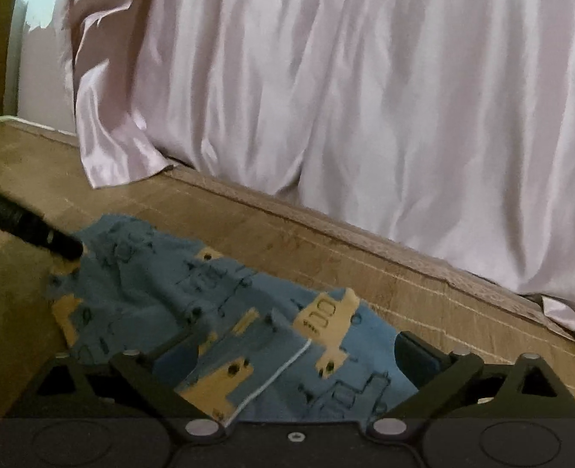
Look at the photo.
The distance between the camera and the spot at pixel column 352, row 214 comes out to 49 centimeters.
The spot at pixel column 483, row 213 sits 40 centimeters from the camera.
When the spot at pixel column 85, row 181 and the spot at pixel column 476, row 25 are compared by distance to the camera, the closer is the spot at pixel column 476, row 25.
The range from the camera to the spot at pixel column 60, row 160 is 57 centimeters.
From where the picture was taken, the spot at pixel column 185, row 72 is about 51 centimeters away.
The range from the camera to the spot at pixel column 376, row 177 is 46 centimeters.
